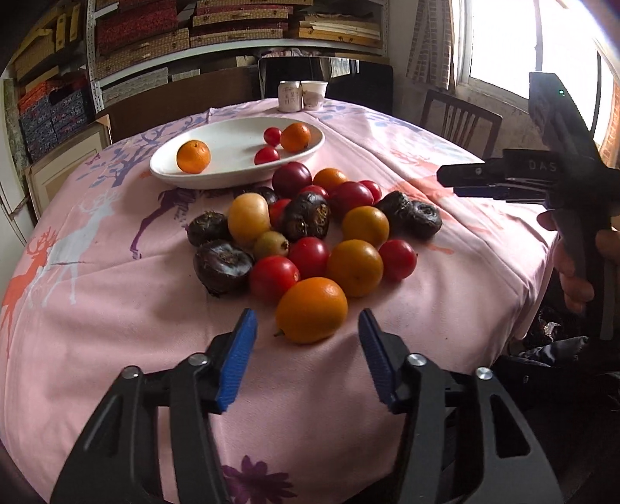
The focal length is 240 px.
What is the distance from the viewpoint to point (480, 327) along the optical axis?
0.122 m

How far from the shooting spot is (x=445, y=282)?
0.156 metres

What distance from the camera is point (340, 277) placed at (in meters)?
0.144

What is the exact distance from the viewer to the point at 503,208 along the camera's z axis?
24.4 cm

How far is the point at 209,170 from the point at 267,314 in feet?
0.792

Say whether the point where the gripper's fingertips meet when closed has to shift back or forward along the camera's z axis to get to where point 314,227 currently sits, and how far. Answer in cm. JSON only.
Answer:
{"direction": "forward", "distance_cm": 4.8}

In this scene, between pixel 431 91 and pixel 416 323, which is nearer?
pixel 416 323

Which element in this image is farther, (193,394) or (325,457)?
(325,457)

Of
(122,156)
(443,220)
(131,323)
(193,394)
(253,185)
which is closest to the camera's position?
(193,394)

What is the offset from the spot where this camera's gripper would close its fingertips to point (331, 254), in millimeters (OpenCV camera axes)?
(16, -35, 21)

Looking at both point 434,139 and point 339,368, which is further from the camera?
point 434,139

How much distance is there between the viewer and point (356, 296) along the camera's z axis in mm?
148

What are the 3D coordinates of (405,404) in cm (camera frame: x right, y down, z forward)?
(3.1, 4.7, 6.0)

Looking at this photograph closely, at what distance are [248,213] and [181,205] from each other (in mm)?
126

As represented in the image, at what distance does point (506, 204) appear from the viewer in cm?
25.1

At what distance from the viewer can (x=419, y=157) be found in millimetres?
348

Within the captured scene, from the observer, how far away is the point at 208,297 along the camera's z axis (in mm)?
158

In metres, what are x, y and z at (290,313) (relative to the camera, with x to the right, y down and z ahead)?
(-0.008, 0.030, 0.119)

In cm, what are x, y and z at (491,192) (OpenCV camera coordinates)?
(18.2, -6.2, 17.7)

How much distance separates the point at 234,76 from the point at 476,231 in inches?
53.31

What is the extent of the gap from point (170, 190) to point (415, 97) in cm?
167.6

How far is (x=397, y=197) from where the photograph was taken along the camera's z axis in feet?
0.639

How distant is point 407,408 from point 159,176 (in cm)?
30.1

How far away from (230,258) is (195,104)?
129.3 centimetres

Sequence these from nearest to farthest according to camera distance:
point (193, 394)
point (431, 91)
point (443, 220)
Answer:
point (193, 394) < point (443, 220) < point (431, 91)

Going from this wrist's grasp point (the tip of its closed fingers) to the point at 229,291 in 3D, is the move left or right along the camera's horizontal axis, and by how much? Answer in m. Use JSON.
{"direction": "left", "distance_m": 0.054}

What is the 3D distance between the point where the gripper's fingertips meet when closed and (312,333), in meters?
0.014
